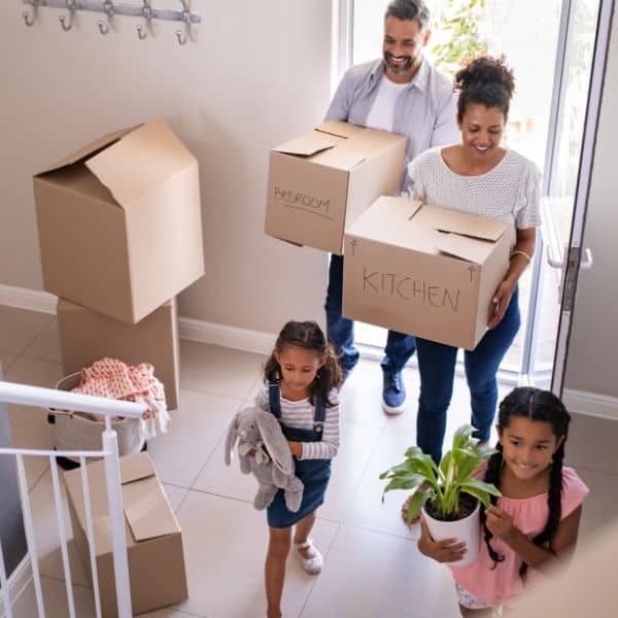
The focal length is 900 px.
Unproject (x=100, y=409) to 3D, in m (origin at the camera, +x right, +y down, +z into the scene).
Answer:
(-0.40, 0.19, 1.72)

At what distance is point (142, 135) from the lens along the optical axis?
296 centimetres

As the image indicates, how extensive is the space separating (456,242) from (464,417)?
111 cm

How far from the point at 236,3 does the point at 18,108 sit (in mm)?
976

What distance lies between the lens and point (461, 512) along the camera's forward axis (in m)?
1.82

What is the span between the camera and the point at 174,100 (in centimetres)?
314

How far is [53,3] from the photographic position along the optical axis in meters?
3.10

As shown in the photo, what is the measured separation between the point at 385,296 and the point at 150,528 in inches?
33.1

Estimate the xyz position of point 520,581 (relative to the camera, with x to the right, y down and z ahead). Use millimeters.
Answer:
(430, 554, 1833)

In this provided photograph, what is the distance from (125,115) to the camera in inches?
127

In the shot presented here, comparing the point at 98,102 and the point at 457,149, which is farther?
the point at 98,102

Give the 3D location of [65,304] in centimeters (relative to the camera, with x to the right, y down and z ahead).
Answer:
(-81, -2, 300)

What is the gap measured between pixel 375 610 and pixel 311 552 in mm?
240

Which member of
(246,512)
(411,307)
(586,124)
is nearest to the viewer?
(586,124)

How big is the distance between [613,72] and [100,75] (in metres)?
1.87

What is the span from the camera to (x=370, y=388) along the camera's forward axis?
10.8 ft

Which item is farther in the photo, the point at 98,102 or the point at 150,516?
the point at 98,102

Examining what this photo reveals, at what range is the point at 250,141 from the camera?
3139mm

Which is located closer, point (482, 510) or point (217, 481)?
point (482, 510)

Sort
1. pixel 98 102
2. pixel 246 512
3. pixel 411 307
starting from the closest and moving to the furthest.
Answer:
pixel 411 307, pixel 246 512, pixel 98 102

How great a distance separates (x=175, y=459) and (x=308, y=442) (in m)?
0.94

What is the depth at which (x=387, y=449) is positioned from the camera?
299cm

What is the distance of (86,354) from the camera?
3068 mm
